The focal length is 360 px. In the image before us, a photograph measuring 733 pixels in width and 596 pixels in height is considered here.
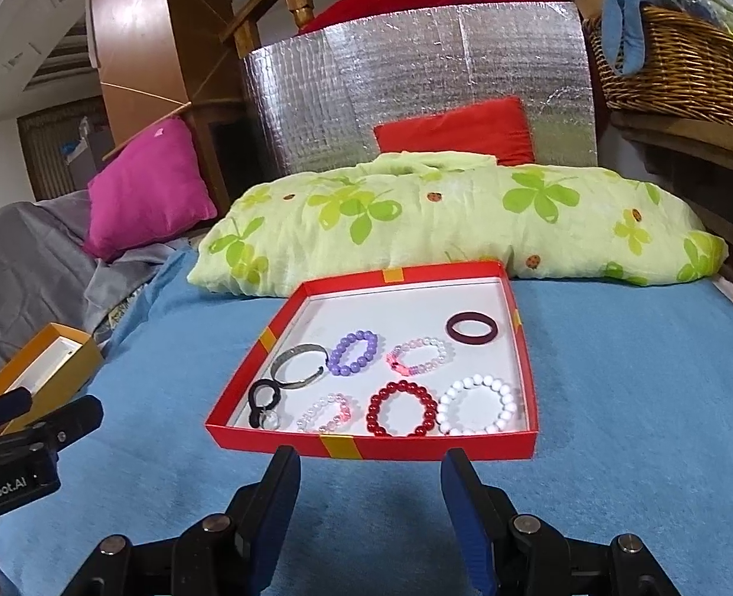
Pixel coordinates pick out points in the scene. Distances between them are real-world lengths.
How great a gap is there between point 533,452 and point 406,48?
40.47 inches

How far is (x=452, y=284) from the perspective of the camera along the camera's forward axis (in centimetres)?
44.8

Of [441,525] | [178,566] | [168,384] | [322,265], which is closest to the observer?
[178,566]

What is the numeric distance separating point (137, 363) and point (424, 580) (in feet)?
1.681

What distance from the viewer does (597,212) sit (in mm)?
387

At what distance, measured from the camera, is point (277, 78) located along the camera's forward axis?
967 mm

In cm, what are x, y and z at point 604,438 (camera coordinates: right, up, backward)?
(17.9, -9.7, -21.4)

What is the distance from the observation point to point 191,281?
56.4 cm

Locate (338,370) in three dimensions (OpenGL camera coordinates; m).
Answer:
(-0.027, -0.069, -0.341)

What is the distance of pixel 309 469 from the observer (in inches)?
9.83

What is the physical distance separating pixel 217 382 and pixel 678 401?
474mm

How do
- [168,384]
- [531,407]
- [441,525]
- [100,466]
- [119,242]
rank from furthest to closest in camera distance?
1. [119,242]
2. [168,384]
3. [100,466]
4. [531,407]
5. [441,525]

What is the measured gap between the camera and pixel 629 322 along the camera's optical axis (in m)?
0.327

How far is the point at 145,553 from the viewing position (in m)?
0.058

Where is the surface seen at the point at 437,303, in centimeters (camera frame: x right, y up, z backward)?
(8.3, -0.5, -41.7)

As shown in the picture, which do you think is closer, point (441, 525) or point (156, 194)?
point (441, 525)

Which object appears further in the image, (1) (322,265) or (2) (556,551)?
(1) (322,265)

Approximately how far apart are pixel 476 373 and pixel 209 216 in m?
0.777

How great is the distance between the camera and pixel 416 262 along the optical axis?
1.503ft

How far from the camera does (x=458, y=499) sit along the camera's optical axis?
0.091 m

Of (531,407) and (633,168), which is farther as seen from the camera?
(633,168)

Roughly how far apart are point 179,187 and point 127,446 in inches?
27.40

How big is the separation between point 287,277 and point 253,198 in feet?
0.735
